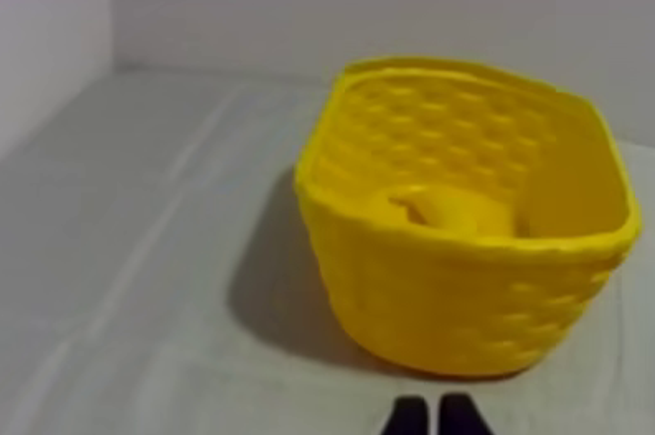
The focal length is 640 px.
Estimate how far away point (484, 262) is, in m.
0.318
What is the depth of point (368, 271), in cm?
34.0
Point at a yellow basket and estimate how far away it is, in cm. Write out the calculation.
Location: (464, 308)
Edge pixels: (296, 171), (616, 267)
Size in the image = sqrt((616 - 296)**2 + (267 - 171)**2) = 334 px
Real size ~ 18.4 cm
Distance = focal length * real size / size in the image = 640 * 18.4 / 334 = 35.3 cm
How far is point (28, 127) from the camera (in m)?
0.558
